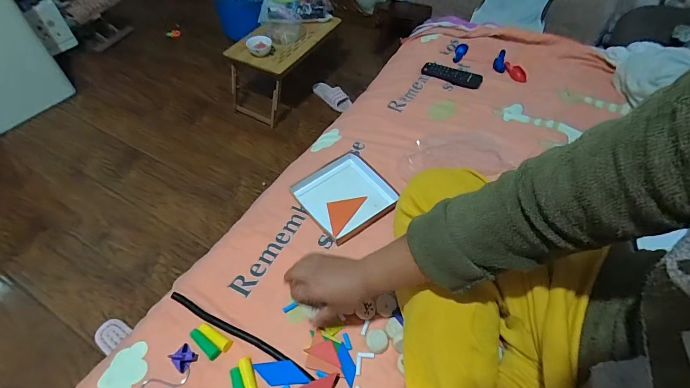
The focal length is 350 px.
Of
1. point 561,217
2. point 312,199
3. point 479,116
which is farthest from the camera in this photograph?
point 479,116

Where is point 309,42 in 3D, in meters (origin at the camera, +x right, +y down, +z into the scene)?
(-0.159, -0.667, 1.536)

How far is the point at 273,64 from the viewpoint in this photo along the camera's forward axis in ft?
4.69

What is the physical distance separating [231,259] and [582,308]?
547mm

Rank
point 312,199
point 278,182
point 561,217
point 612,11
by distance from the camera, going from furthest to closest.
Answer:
point 612,11 > point 278,182 > point 312,199 > point 561,217

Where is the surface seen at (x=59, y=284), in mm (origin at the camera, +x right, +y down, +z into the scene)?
(-916, 291, 1117)

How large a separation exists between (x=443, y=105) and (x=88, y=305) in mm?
1213

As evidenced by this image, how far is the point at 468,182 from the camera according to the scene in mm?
514

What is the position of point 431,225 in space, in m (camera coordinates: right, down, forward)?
(0.106, 0.038, 0.426)

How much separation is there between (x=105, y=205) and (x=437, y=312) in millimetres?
1350

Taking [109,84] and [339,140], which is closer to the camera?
[339,140]

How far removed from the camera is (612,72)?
96.5cm

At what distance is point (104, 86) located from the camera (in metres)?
1.83

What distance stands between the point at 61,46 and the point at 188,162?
46.55 inches

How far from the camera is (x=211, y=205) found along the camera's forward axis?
1306 mm

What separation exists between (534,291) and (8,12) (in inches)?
83.99

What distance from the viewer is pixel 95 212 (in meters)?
1.30

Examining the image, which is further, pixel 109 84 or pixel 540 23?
pixel 109 84

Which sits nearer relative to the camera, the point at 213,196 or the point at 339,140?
the point at 339,140

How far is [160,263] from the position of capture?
1.16 meters

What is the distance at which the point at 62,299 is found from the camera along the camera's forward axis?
3.561 ft

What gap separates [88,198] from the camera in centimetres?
134.3

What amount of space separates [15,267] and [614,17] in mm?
2505
